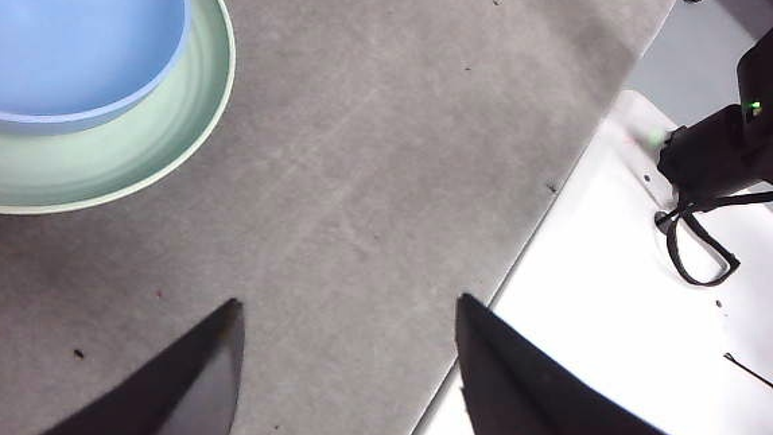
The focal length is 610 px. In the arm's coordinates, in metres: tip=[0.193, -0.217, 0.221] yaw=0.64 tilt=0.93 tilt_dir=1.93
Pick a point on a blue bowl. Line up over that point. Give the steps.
Blue bowl: pixel (50, 2)
Going straight down, the gripper lands at: (204, 431)
Gap right in the picture ≈ -0.107 m
Gap up in the picture ≈ 0.197 m
Picture right, in the arm's axes = (cos(yaw), sin(yaw)) = (cos(0.64), sin(0.64)) = (0.802, 0.597)
Picture up, in the arm's axes = (-sin(yaw), cos(yaw)) = (-0.597, 0.802)
Move = gap right · picture right + gap up · picture up = -0.107 · (0.802, 0.597) + 0.197 · (-0.597, 0.802) = (-0.203, 0.094) m
New position = tip + move = (0.193, -0.217) + (-0.203, 0.094) = (-0.010, -0.123) m
Length of the move = √((-0.203)² + 0.094²) = 0.224 m
Lined up before the move (within 0.02 m)? 0.224 ≥ 0.02, so no
